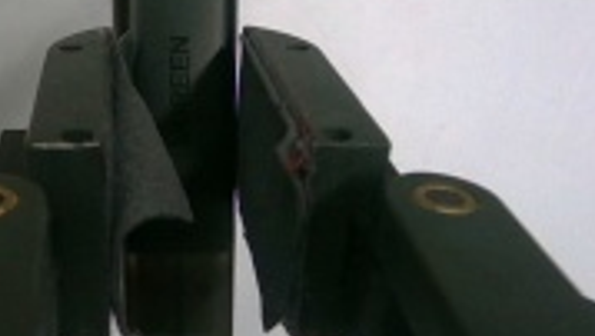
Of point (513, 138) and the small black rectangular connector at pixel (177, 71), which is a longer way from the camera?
point (513, 138)

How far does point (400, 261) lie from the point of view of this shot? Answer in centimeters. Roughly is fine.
around 8 centimeters

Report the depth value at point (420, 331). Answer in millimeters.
around 73 millimeters

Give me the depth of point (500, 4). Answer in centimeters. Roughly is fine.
around 20 centimeters

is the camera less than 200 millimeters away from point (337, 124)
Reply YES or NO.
YES

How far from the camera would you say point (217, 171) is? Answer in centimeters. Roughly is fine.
around 11 centimeters

